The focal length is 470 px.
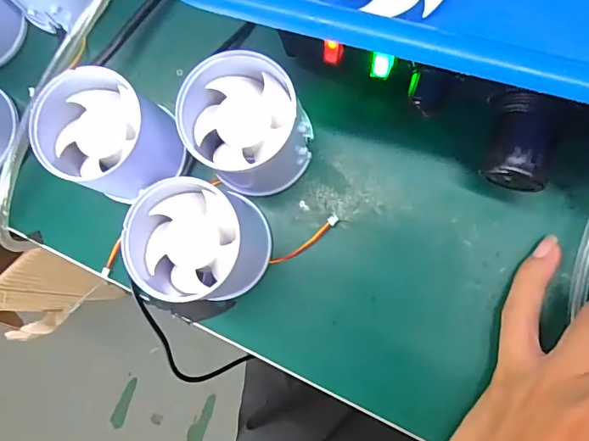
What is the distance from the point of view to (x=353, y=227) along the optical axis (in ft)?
0.774

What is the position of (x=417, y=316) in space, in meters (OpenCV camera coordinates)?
(0.060, 0.047, 0.230)

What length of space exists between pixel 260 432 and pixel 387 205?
24.3 centimetres

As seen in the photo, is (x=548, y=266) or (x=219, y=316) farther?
(x=219, y=316)

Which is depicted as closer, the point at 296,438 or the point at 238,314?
the point at 238,314

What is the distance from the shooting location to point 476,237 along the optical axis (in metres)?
0.228

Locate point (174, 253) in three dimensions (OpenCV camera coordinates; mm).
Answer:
(-53, 14, 209)

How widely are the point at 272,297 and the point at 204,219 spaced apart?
0.060 metres

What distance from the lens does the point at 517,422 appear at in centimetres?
19.0

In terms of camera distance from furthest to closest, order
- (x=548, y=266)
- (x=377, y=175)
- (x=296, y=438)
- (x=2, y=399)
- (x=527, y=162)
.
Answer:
(x=2, y=399) → (x=296, y=438) → (x=377, y=175) → (x=548, y=266) → (x=527, y=162)

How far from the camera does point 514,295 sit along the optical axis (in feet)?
0.704

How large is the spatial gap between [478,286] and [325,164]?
0.095 m

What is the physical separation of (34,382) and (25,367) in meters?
0.062

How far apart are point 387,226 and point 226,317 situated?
94 mm

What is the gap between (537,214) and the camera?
224 mm

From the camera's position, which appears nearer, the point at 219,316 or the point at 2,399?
the point at 219,316

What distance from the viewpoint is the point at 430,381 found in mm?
226

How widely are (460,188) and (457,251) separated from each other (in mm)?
31

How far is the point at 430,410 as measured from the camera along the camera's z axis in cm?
22.4

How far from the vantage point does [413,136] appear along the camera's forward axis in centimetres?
23.5

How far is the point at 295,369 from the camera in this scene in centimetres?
23.4

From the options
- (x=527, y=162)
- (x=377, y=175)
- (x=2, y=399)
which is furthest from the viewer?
(x=2, y=399)

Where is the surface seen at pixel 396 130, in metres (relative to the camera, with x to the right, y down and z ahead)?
(0.051, -0.045, 0.236)
